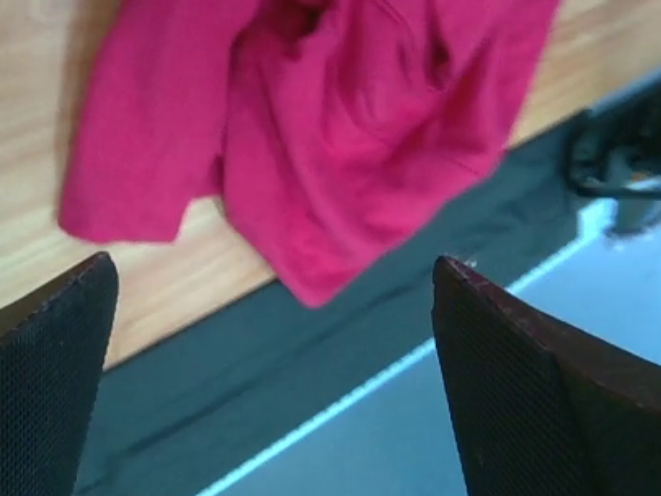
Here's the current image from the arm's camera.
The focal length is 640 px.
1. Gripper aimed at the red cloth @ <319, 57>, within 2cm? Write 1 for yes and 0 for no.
0
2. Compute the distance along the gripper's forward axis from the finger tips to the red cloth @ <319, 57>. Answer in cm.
12.7cm
